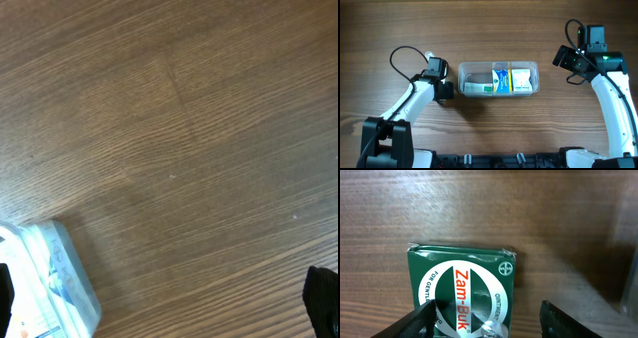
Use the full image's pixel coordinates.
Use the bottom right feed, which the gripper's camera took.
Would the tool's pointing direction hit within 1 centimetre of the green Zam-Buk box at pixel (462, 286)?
Nope
